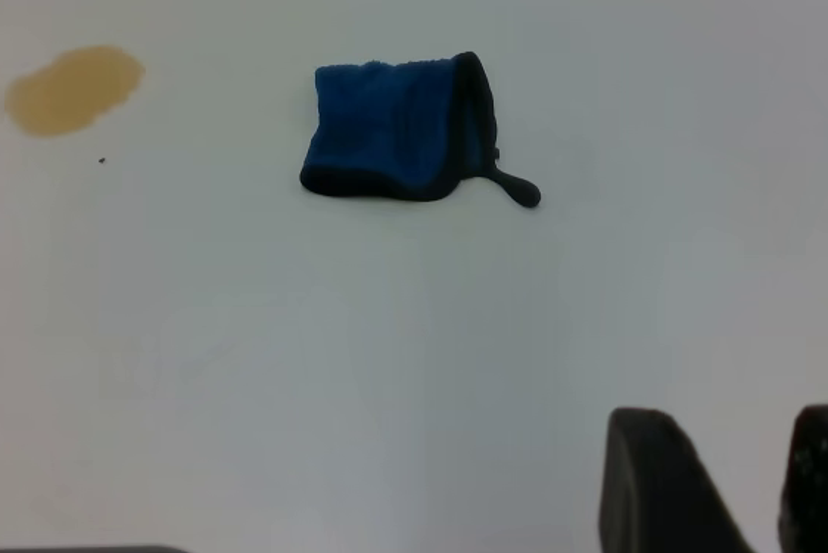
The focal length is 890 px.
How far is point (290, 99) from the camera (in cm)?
61.1
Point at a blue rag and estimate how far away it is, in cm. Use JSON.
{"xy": [398, 129], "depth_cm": 57.6}
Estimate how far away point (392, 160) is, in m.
0.561
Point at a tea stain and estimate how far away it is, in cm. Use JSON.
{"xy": [74, 89], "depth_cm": 62.0}
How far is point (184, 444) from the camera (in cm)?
48.1
